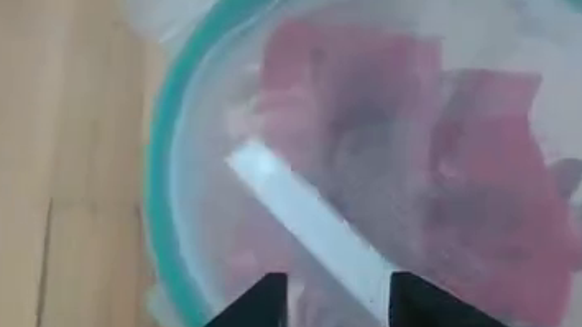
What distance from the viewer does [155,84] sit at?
25.8 centimetres

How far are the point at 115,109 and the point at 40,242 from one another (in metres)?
0.070

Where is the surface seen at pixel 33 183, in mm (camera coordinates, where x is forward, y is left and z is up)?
(232, 112, -9)

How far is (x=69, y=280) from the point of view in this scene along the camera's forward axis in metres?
0.210

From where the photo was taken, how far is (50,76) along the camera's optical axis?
0.260 metres

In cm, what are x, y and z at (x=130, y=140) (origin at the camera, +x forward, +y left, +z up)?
(24.3, 7.2, 1.0)

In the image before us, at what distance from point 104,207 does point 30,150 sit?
47mm

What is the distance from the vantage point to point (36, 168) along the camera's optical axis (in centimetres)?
23.5

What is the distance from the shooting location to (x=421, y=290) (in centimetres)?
9.4

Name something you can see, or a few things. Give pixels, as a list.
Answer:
- candy (472, 188)

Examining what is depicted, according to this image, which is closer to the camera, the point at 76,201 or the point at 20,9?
the point at 76,201

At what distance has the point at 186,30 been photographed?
27.5 cm

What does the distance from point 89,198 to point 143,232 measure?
1.17 inches

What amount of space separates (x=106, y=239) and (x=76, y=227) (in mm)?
14

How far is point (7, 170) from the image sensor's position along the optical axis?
0.771 feet

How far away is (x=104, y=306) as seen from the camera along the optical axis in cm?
20.5
